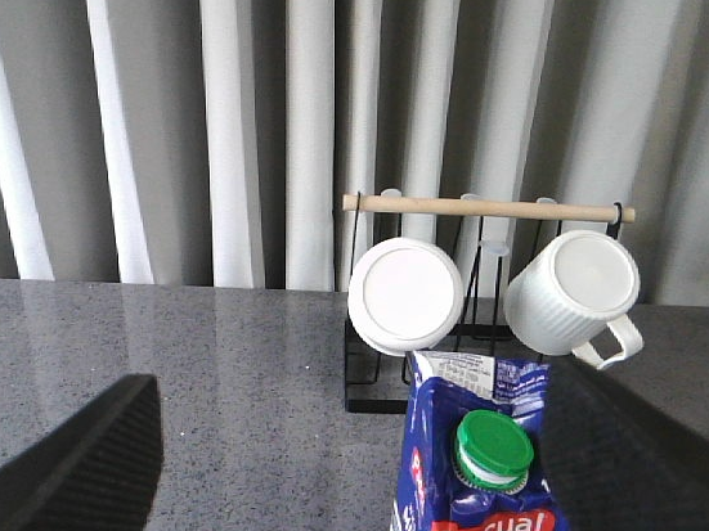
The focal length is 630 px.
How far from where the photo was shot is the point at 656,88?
598 millimetres

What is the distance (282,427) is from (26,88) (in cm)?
42.2

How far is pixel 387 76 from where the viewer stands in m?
0.627

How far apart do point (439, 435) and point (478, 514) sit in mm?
33

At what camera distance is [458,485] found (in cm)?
25.0

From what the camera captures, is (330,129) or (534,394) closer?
(534,394)

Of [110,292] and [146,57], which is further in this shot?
[110,292]

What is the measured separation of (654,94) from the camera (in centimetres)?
60.2

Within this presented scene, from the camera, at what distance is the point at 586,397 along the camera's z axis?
0.093 meters

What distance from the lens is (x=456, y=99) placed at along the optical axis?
661 millimetres

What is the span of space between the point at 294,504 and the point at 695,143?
539 millimetres

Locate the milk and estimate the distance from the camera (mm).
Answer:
(475, 504), 246 mm

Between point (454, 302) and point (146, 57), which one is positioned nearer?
point (454, 302)

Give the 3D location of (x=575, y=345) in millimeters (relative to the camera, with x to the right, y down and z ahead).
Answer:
(184, 66, 526)

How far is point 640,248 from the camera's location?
0.733 metres

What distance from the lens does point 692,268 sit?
71.7cm

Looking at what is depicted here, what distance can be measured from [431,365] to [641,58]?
0.453 meters

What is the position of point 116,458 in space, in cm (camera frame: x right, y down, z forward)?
(-3.2, 2.6, 8.8)
